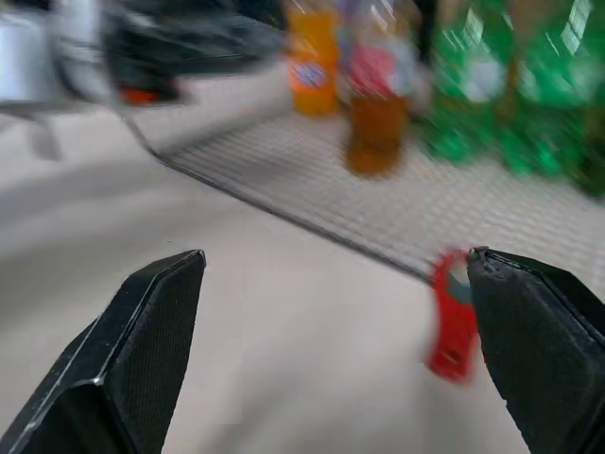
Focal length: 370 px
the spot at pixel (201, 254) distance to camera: 99 mm
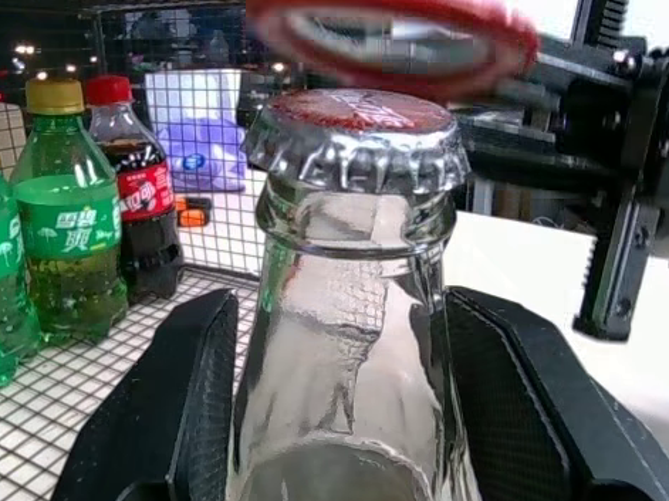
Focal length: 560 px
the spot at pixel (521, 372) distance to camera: 75 mm
